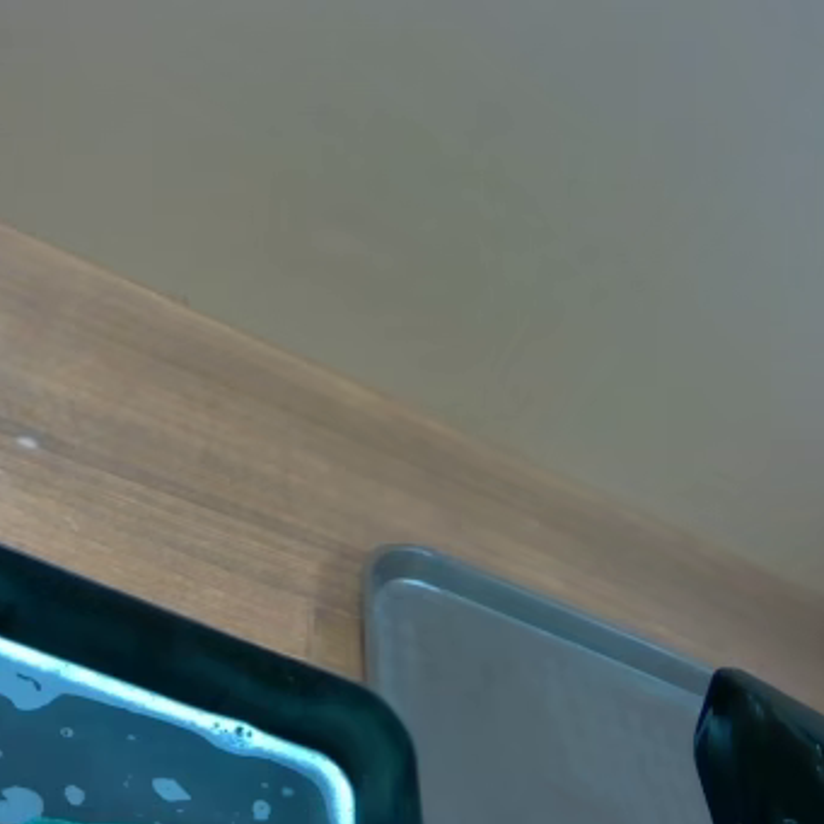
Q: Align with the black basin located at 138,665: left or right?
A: left
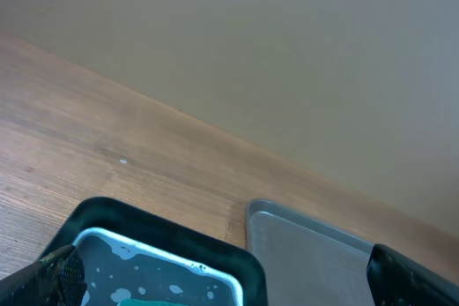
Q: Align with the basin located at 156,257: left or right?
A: left
